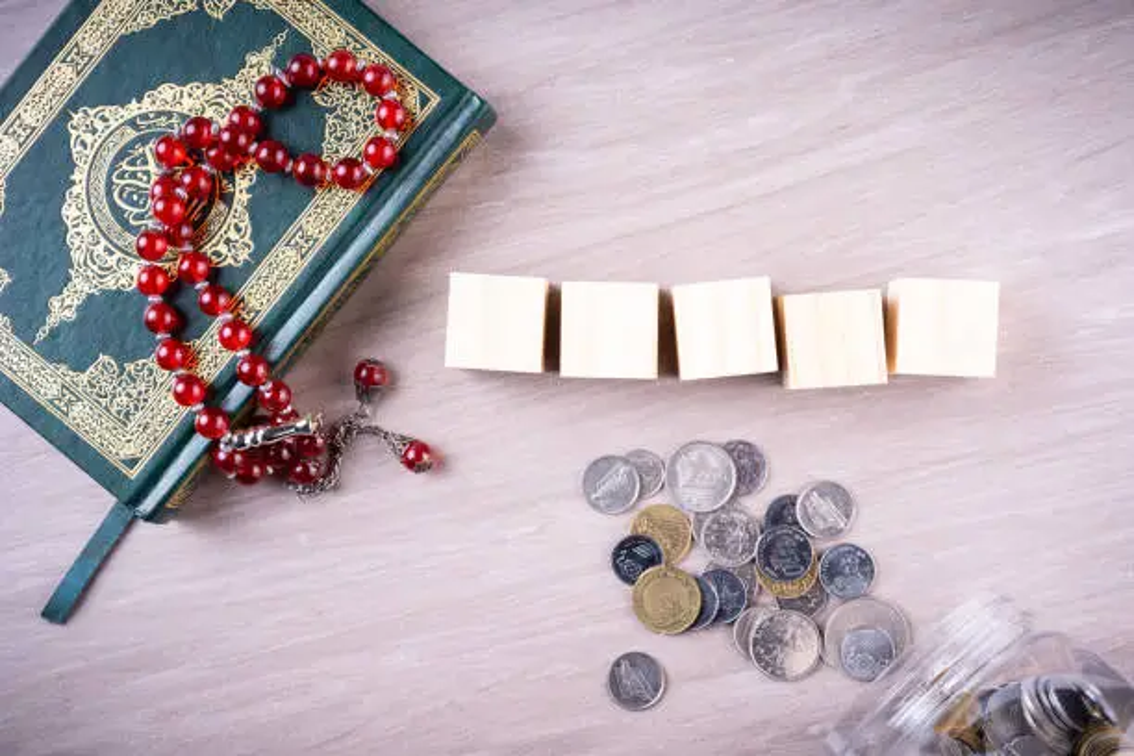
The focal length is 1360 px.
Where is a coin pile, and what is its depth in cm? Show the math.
Pixel: (742, 564)
Edge pixels: (586, 478), (901, 649)
Span in the image = sqrt((901 - 586)^2 + (649 - 478)^2) = 358 px
Physical span: about 11.5 cm
Distance = focal length * physical span / span in the image = 1360 * 11.5 / 358 = 43.7 cm
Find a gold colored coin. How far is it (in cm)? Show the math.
Pixel: (666, 599)
Edge pixels: (645, 571), (688, 629)
Span in the image = sqrt((688 - 645)^2 + (629 - 571)^2) = 72 px
Physical span: about 2.3 cm
Distance = focal length * physical span / span in the image = 1360 * 2.3 / 72 = 43.4 cm
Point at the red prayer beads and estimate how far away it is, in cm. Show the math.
Pixel: (195, 265)
Edge pixels: (221, 469), (291, 58)
Span in the image = sqrt((291 - 221)^2 + (469 - 58)^2) = 417 px
Physical span: about 12.9 cm
Distance = focal length * physical span / span in the image = 1360 * 12.9 / 417 = 42.1 cm
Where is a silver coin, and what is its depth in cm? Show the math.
Pixel: (862, 619)
Edge pixels: (823, 634), (905, 617)
Span in the image = sqrt((905 - 823)^2 + (634 - 617)^2) = 84 px
Physical span: about 2.7 cm
Distance = focal length * physical span / span in the image = 1360 * 2.7 / 84 = 43.7 cm
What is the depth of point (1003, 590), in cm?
43.6
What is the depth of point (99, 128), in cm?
43.0
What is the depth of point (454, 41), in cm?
44.7
